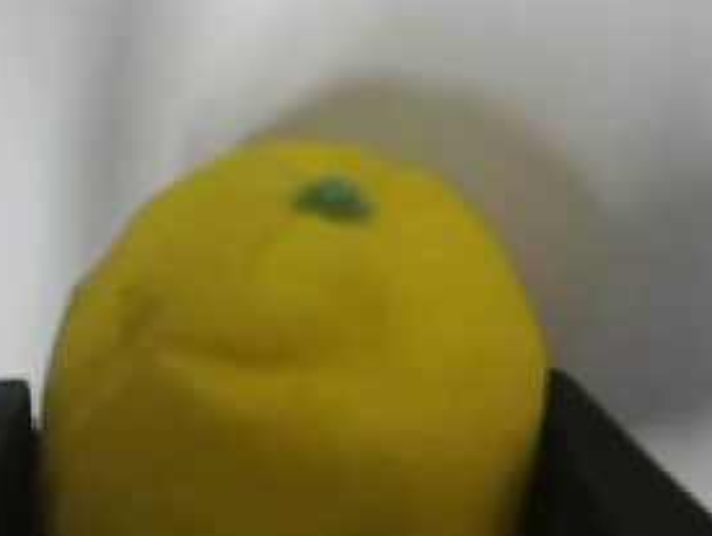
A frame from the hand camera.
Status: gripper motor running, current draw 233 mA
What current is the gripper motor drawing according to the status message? 233 mA
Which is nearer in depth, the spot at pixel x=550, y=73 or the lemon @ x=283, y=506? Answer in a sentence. The closer one is the lemon @ x=283, y=506.
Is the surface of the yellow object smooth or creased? Creased
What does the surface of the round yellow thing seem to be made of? Possibly soft fabric or foam
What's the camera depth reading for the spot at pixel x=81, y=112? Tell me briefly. 5.3 inches or so.
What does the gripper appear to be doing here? Gripping a round yellow object
